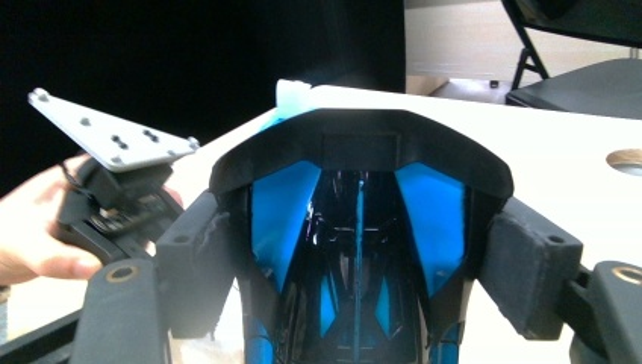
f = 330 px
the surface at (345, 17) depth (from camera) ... 1.220 m
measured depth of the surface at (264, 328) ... 0.082 m
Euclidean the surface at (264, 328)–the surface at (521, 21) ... 1.134 m
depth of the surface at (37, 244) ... 0.197 m
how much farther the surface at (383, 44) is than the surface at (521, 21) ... 0.454 m
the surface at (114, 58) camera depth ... 0.771 m
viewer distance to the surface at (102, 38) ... 0.746 m
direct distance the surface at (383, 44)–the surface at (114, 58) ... 1.007 m
